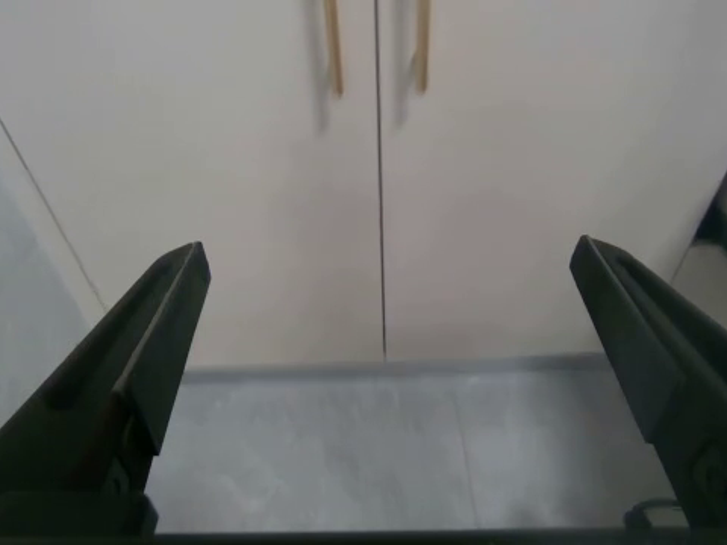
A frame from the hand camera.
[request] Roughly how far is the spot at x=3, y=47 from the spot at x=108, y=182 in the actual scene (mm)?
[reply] 161 millimetres
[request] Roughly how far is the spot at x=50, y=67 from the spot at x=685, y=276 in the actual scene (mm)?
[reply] 819 millimetres
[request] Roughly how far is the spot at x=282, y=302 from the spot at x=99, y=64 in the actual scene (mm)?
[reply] 368 millimetres
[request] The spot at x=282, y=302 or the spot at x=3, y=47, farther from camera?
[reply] The spot at x=282, y=302
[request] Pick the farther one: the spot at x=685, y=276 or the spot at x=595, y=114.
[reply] The spot at x=685, y=276
